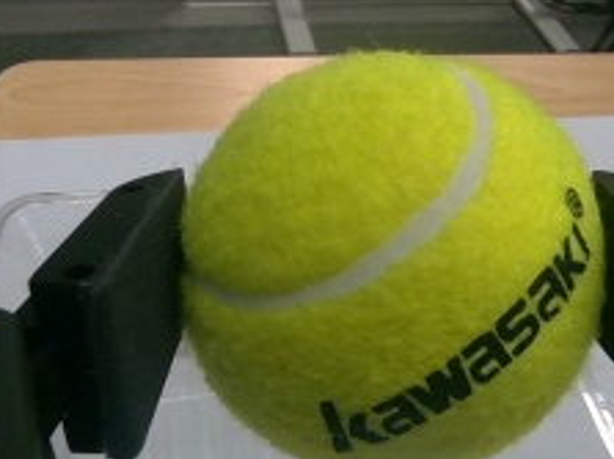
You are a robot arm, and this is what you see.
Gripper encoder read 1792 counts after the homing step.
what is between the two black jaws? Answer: a tennis ball
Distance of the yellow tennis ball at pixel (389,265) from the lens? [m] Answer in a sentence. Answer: From the viewpoint of this photo, the yellow tennis ball at pixel (389,265) is 0.079 metres away.
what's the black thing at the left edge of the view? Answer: It looks like one of the gripper's fingers.
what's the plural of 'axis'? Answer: The plural of 'axis' is 'axes'.
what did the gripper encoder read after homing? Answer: It read 1792 counts.
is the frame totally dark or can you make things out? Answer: You can make things out fine, the scene is lit well enough.
